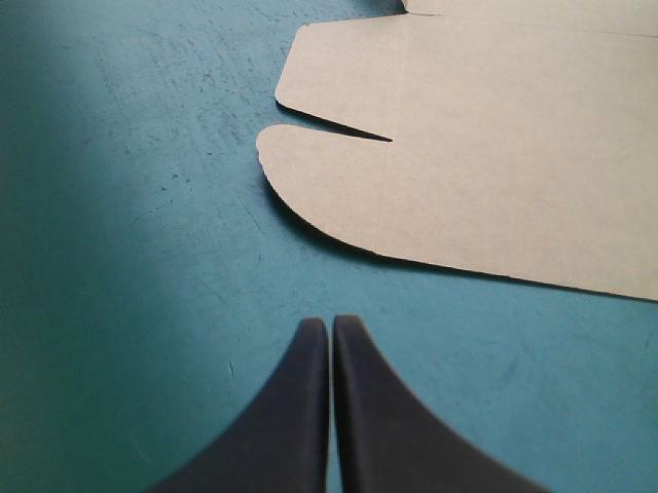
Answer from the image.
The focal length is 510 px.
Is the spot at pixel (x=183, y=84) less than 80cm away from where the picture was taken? yep
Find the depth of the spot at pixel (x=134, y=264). Somewhere near 30.7cm.
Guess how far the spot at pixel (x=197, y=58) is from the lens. Roughly 44.0cm.
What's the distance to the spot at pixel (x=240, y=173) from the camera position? 35.5cm, roughly.
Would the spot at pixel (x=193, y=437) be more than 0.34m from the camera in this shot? nope
